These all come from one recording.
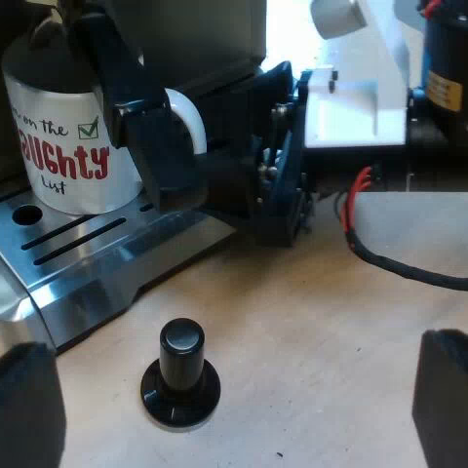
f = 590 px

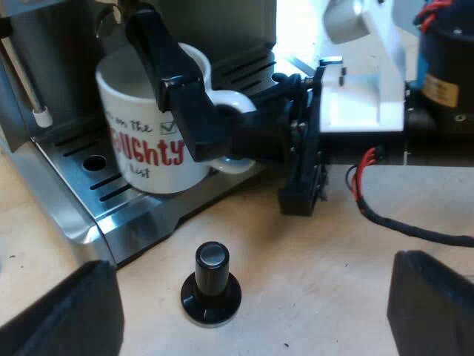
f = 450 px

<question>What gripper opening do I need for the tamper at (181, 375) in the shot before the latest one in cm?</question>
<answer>The width across the tamper at (181, 375) in the shot before the latest one works out to 4.6cm.</answer>
